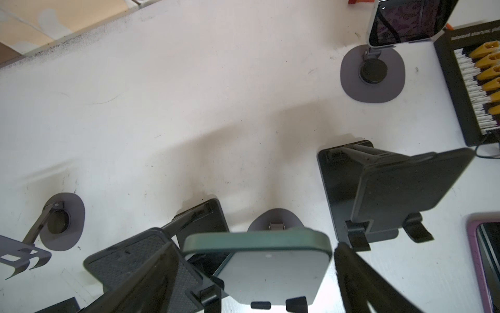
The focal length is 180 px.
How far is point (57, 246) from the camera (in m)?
0.274
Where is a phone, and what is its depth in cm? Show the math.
Position in the image: (403, 21)
Edge pixels: (369, 23), (445, 23)
Size in the image = 445 − 369 = 76 px
Real size ≈ 7.3 cm
Distance from the camera = focal length × real size ÷ size in the image = 180 × 7.3 ÷ 76 = 17.3 cm
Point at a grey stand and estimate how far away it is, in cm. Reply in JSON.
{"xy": [375, 92], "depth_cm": 24.0}
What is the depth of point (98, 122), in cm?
29.8
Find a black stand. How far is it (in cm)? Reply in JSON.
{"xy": [381, 186], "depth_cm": 12.3}
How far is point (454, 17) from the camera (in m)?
0.241
